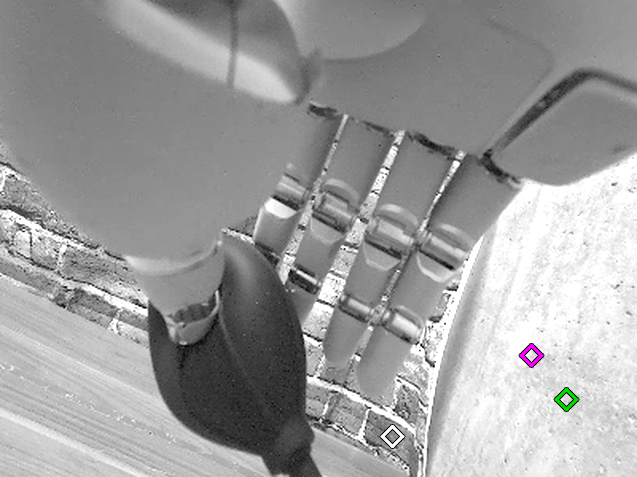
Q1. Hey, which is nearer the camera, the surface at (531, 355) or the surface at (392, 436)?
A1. the surface at (531, 355)

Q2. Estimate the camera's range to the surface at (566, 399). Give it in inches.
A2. 16.9 inches

